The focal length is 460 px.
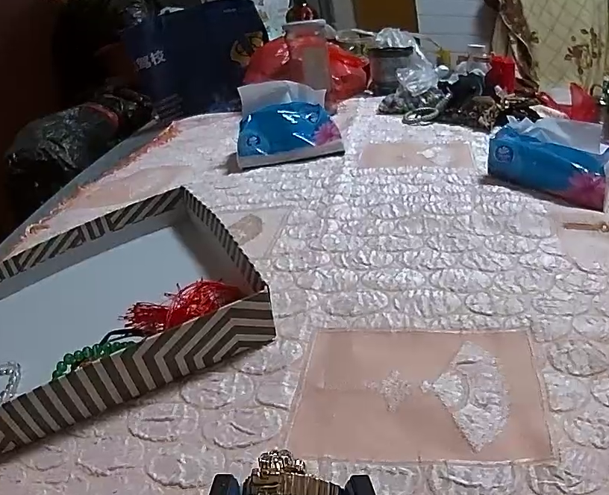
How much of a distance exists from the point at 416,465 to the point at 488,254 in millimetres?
200

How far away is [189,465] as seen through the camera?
0.663 ft

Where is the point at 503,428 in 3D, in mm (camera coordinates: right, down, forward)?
(99, 83, 198)

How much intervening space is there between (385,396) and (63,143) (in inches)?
36.32

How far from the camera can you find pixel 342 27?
8.441 feet

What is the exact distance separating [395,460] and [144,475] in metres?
0.13

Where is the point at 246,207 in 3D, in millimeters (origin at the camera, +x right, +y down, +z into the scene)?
(-58, -42, 469)

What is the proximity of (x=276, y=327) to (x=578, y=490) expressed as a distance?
0.657 feet

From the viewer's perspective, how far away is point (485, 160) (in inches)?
20.63

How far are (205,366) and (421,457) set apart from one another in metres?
0.14

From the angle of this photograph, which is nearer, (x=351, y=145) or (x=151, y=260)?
(x=151, y=260)

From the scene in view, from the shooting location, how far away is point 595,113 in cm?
157.4

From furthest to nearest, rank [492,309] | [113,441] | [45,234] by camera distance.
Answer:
[45,234]
[492,309]
[113,441]

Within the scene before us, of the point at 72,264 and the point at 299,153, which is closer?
the point at 72,264

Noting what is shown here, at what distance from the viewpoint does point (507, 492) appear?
16.7 centimetres

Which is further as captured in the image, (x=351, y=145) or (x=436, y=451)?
(x=351, y=145)

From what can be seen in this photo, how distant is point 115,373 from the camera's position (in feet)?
0.77

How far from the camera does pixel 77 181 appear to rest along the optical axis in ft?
2.43

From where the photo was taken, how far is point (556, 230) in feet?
1.18

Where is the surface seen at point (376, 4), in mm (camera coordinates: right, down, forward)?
(431, -1495, 2488)

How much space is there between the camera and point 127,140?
0.93 metres

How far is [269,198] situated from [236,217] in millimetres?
48

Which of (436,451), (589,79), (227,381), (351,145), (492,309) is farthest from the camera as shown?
(589,79)
